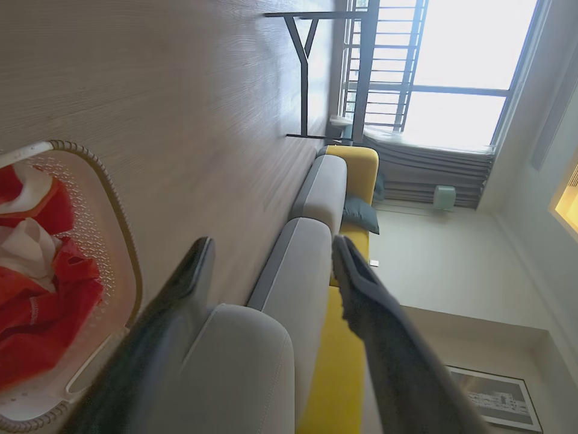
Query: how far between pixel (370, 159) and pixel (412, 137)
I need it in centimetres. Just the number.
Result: 103
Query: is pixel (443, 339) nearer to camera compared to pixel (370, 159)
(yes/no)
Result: Yes
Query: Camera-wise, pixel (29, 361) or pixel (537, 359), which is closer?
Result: pixel (29, 361)
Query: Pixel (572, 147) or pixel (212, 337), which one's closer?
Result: pixel (212, 337)
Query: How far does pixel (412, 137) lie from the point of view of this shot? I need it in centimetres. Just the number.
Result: 352
